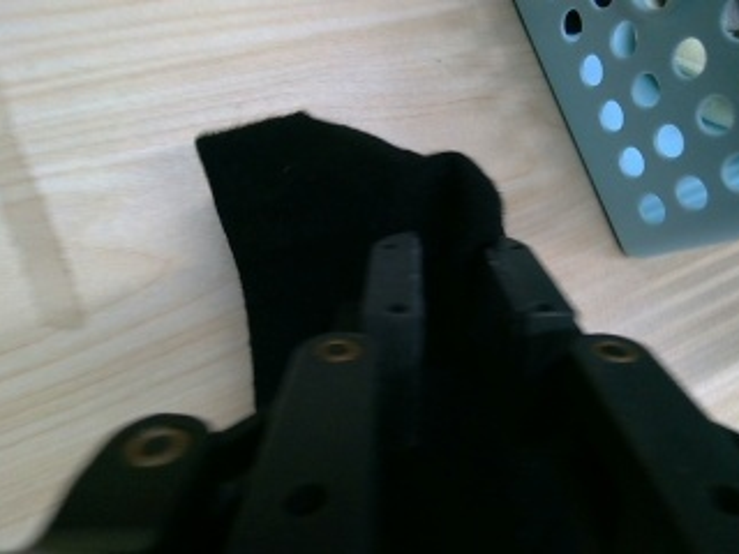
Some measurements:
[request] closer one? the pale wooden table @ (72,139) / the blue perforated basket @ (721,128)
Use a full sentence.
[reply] Looking at the pale wooden table @ (72,139) and the blue perforated basket @ (721,128), the camera sits closer to the blue perforated basket.
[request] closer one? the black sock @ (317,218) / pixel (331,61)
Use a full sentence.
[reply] Looking at the black sock @ (317,218) and pixel (331,61), the camera sits closer to the black sock @ (317,218).
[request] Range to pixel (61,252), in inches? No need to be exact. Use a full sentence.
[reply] The estimated depth of pixel (61,252) from the camera is 5 in.
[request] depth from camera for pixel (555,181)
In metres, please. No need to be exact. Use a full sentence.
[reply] From the viewpoint of this photo, pixel (555,181) is 0.16 m away.
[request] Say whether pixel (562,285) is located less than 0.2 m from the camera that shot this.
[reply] Yep
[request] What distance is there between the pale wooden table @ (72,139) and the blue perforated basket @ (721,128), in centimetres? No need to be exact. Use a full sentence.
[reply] The pale wooden table @ (72,139) and the blue perforated basket @ (721,128) are 16 cm apart.
